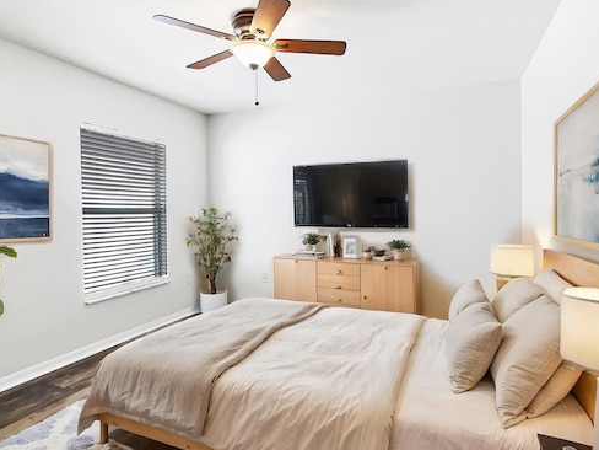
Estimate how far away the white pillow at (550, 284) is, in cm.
214.8
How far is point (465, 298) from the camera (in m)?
2.453
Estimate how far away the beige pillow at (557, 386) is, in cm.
154.3
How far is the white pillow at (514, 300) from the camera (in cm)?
220.3
